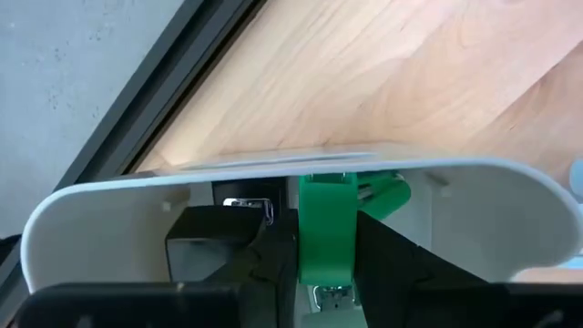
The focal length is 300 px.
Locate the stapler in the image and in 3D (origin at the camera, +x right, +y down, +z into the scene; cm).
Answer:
(326, 227), at (1.0, 1.8, 8.7)

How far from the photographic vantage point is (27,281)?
3.07 inches

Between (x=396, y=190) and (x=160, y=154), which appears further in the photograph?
(x=160, y=154)

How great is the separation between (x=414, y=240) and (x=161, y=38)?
5.81 inches

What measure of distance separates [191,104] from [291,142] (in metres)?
0.053

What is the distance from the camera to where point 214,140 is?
149 millimetres

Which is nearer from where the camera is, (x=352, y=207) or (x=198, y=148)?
(x=352, y=207)

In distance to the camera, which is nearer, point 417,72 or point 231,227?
point 231,227

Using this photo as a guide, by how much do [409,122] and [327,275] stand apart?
8.3 centimetres

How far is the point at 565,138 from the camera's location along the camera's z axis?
129 mm

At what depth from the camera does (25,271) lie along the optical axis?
7.7 cm

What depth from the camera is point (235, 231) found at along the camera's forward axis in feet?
0.305

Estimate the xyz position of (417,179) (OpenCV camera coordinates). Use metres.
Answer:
(0.057, 0.006, 0.135)

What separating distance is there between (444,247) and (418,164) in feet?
0.283

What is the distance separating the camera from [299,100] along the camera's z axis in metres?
0.139

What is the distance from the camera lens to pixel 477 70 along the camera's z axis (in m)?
0.127

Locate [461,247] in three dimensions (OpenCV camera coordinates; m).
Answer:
(0.064, 0.031, 0.112)

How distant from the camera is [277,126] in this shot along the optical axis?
14.3 cm
